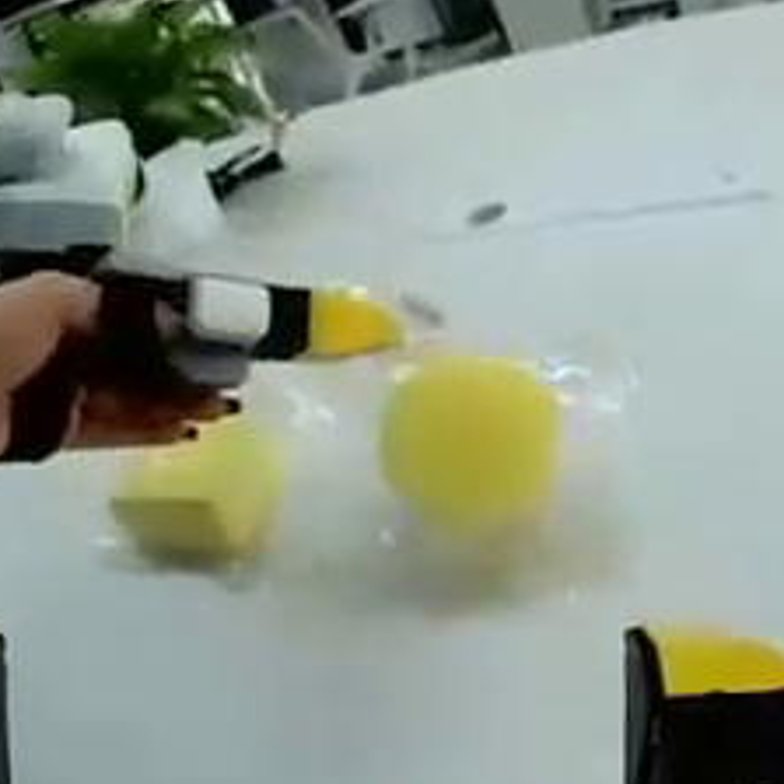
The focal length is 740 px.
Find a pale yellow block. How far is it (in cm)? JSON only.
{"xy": [197, 502], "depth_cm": 37.9}
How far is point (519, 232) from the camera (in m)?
0.58
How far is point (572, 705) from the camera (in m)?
0.23
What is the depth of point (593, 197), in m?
0.57
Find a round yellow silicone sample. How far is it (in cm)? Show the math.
Position in the image: (470, 425)
Endpoints: (383, 442), (558, 442)
Size in the image = 558 - 383 = 175 px
Real size ≈ 7.7 cm
Distance from the camera = focal length × real size / size in the image = 740 × 7.7 / 175 = 32.6 cm
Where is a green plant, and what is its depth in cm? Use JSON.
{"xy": [159, 68], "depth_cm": 82.9}
